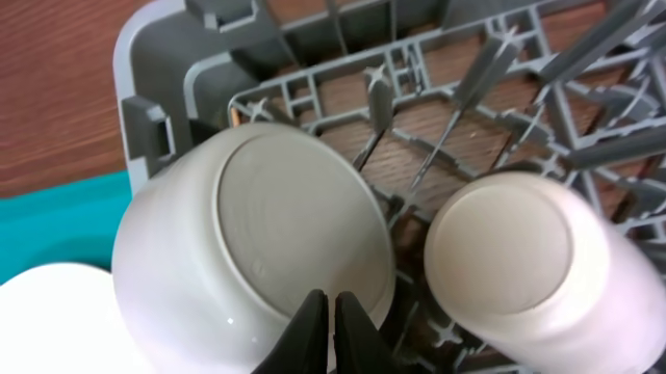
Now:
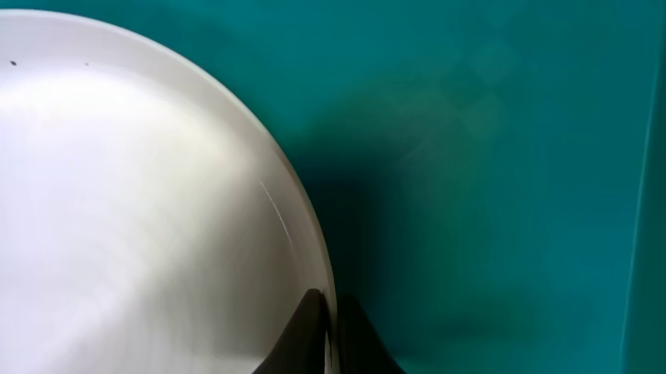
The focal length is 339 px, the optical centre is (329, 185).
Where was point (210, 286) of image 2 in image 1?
out of view
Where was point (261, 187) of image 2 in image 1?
out of view
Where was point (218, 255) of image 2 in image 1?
out of view
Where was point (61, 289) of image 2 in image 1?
out of view
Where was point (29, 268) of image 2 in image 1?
out of view
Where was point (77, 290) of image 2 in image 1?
out of view
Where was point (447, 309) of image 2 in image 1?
out of view
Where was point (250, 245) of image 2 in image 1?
out of view
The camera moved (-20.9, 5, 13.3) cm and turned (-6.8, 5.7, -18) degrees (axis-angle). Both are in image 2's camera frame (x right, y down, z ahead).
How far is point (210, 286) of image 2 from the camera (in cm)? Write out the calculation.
In image 1: out of view, so can't triangulate
Estimated depth ~ 11.0 cm
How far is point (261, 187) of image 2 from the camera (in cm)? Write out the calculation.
In image 1: out of view, so can't triangulate
Estimated depth ~ 10.9 cm
